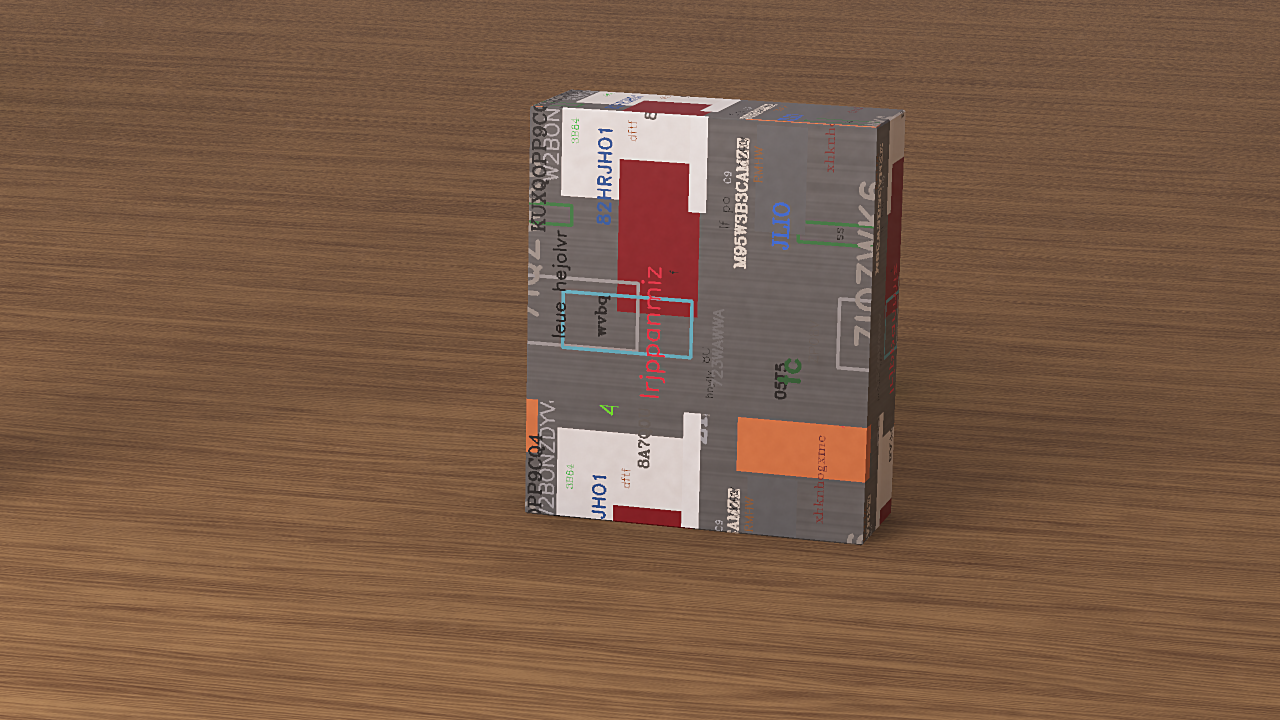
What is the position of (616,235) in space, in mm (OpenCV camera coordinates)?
(-11, -57, 1584)

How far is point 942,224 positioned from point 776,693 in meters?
1.089

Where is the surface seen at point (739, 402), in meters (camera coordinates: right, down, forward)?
(0.046, 0.020, 1.584)

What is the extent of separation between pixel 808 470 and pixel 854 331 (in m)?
0.070

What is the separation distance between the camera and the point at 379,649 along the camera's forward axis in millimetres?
1410

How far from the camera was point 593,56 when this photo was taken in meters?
3.281

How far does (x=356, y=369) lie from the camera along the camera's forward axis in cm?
192.3

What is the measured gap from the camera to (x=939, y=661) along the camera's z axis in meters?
1.409

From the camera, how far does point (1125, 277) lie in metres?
2.236

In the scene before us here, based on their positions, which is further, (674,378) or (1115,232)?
(1115,232)

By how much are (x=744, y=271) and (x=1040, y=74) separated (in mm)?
1693

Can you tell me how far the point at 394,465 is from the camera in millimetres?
1711

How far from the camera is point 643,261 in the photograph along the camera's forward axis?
158.3 cm

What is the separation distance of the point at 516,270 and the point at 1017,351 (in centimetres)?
37.2

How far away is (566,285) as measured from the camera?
1.596m

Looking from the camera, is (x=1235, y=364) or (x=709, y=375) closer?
(x=709, y=375)

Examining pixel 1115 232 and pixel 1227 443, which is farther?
pixel 1115 232
